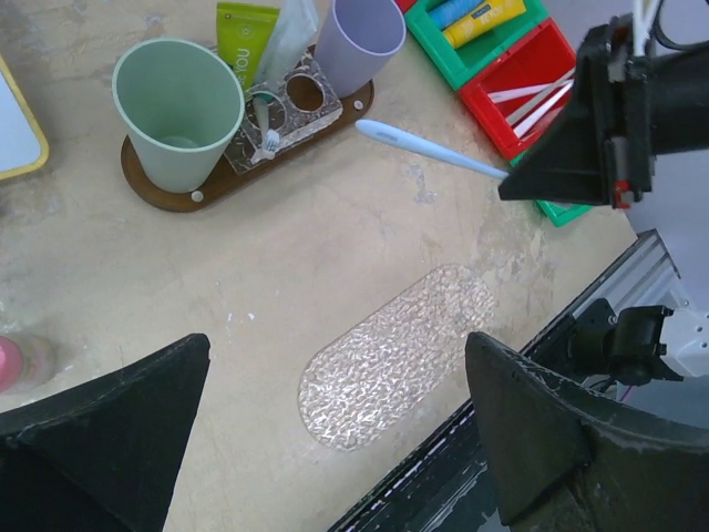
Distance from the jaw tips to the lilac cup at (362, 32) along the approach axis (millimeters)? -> The forward offset of the lilac cup at (362, 32) from the gripper's fingertips along the tool axis is 413 mm.
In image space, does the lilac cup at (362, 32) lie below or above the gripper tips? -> In the shot, the lilac cup at (362, 32) is above the gripper tips.
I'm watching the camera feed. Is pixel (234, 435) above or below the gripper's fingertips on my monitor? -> In the shot, pixel (234, 435) is below the gripper's fingertips.
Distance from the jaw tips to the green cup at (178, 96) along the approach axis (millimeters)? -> The forward offset of the green cup at (178, 96) from the gripper's fingertips along the tool axis is 273 mm.
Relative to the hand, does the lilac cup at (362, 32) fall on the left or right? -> Compared with the jaws, the lilac cup at (362, 32) is off to the right.
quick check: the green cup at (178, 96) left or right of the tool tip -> The green cup at (178, 96) is positioned to the gripper's left.
